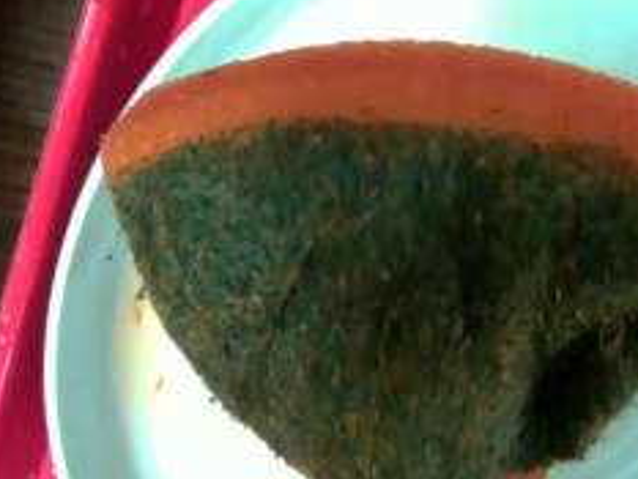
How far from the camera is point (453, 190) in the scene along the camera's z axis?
0.067 m

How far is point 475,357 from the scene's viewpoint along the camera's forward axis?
0.068m

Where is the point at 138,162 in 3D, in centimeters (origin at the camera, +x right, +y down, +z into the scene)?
(-1.5, -0.6, 7.6)

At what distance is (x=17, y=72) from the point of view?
6.19 inches

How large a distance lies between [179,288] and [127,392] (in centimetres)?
10.5

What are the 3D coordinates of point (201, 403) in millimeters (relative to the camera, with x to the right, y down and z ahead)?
(-22, 32, 177)

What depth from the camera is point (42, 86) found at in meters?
0.158

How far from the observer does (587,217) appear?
69mm

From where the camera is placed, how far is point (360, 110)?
7.0 centimetres

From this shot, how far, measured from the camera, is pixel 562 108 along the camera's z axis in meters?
0.071

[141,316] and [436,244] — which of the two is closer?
[436,244]

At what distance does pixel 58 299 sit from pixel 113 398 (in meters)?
0.027

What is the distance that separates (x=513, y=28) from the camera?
0.163m

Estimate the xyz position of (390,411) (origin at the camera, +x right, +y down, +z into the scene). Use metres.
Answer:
(0.006, 0.013, 0.069)

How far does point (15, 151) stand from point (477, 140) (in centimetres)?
11.5

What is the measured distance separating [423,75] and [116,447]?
0.124m

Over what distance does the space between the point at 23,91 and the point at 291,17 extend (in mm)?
48

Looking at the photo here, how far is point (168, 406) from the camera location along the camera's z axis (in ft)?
0.579

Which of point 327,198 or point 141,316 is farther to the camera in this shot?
point 141,316

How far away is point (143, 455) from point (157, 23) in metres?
0.083
